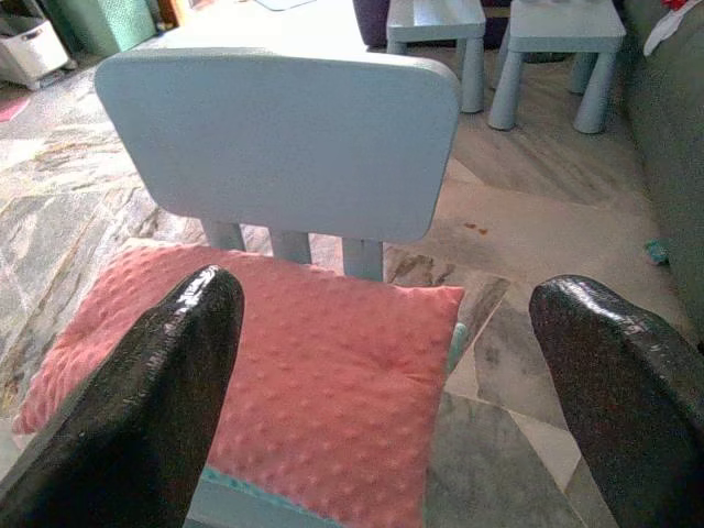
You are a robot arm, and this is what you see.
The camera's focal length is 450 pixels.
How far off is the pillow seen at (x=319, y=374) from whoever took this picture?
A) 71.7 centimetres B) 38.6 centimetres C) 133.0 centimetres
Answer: B)
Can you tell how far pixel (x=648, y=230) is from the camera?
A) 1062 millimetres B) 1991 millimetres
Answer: A)
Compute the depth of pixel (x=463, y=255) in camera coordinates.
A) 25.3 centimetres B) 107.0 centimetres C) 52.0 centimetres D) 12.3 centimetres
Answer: B)
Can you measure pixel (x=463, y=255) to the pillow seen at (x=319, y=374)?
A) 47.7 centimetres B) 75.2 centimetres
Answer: B)
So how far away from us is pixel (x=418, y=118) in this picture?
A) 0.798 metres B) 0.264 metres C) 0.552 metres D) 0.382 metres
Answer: D)
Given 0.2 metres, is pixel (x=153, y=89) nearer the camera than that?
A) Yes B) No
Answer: B)
